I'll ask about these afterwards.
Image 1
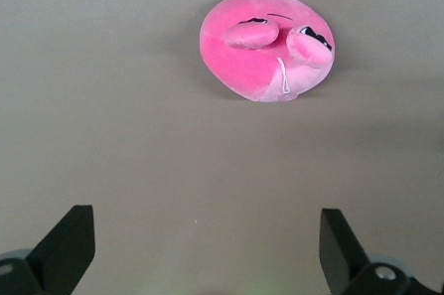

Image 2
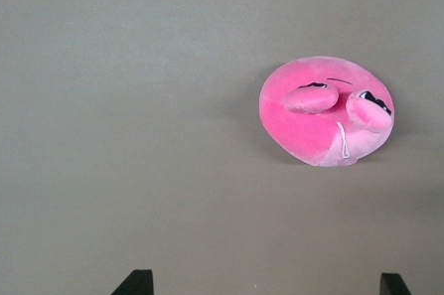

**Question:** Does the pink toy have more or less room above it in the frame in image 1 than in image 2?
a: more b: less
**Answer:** b

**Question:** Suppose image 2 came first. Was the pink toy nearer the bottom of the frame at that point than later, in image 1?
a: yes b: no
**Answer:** a

